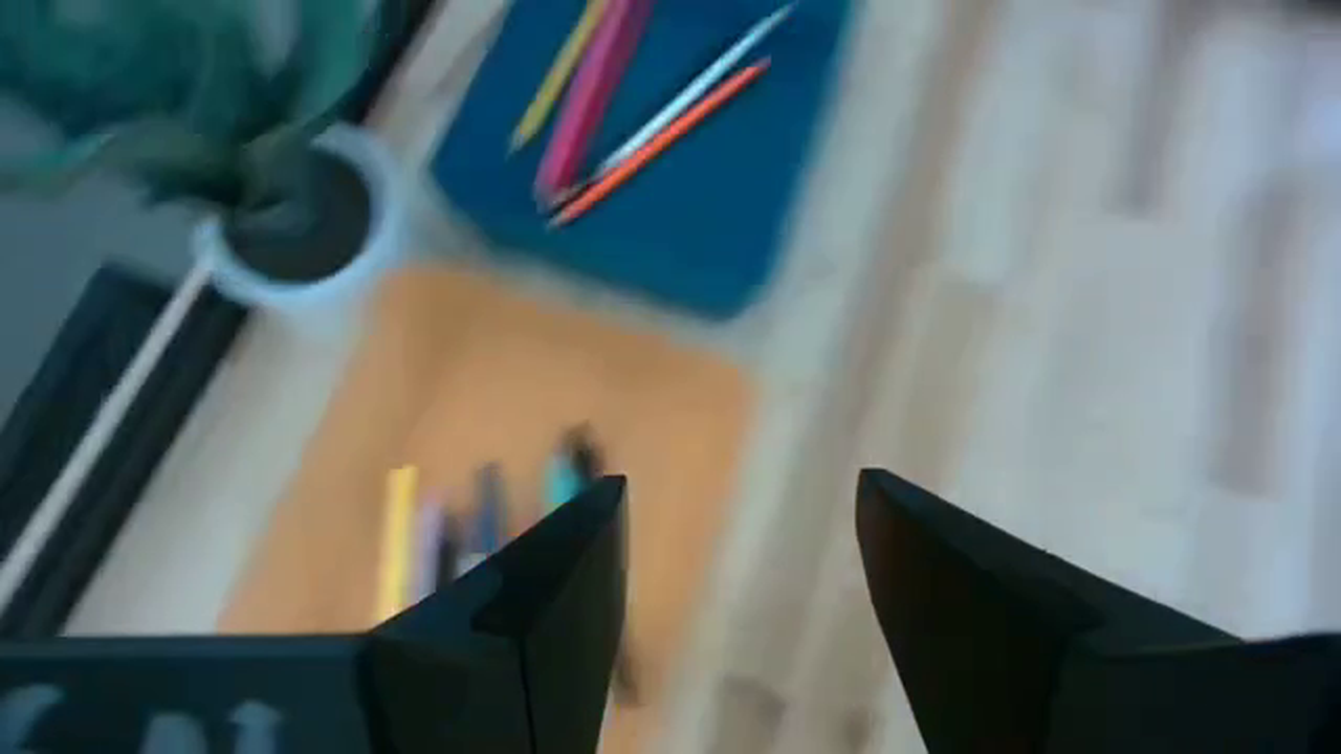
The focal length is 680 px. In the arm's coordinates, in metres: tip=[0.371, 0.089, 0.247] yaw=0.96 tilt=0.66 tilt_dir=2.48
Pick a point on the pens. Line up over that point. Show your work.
Pens: pixel (478, 516)
Spot straight below the gripper: (680, 573)
Gap right in the image ≈ -0.106 m
Gap up in the image ≈ 0.029 m
Image right, in the arm's axes = (cos(yaw), sin(yaw)) = (cos(0.96), sin(0.96)) = (0.574, 0.819)
Image up, in the arm's axes = (-sin(yaw), cos(yaw)) = (-0.819, 0.574)
Move = gap right * image right + gap up * image up = -0.106 * (0.574, 0.819) + 0.029 * (-0.819, 0.574) = (-0.085, -0.070) m
Goal = tip + move = (0.371, 0.089) + (-0.085, -0.070) = (0.286, 0.019) m
Distance to move = sqrt((-0.085)^2 + (-0.070)^2) = 0.110 m
Lined up before the move (within 0.02 m)? 0.110 >= 0.02, so no
